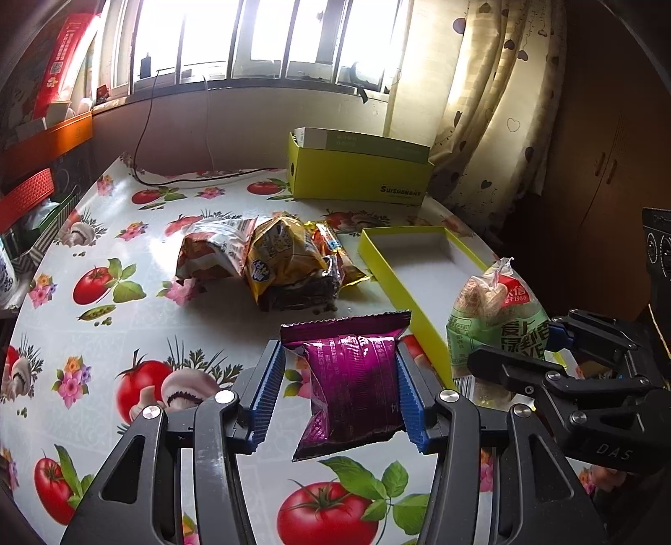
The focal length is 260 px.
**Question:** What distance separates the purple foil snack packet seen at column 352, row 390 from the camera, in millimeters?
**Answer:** Looks like 96mm.

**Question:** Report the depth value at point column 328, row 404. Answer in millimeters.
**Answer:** Its depth is about 93mm.

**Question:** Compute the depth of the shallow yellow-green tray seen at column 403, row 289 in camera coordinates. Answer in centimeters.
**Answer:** It's 25.3cm away.

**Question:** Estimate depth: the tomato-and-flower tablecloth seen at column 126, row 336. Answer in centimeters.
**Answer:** It's roughly 18.7cm from the lens.

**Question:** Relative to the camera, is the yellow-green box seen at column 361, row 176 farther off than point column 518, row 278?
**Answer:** yes

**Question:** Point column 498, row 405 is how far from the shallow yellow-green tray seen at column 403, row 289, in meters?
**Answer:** Somewhere around 0.156m.

